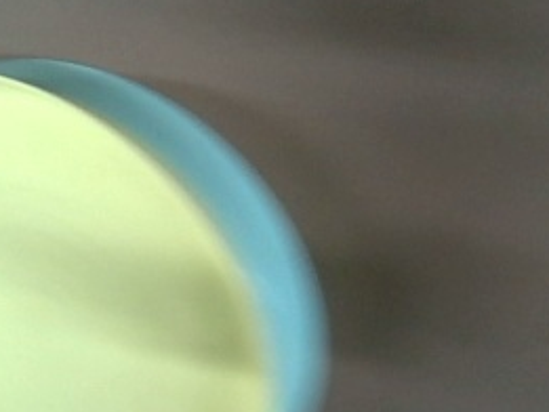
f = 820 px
Measured from the camera, the green plate @ (285, 274) is 0.25 m away.
As the crow flies, the spot at (291, 221) to the green plate @ (285, 274) is 0.02 m.
The depth at the spot at (402, 255) is 0.25 m.
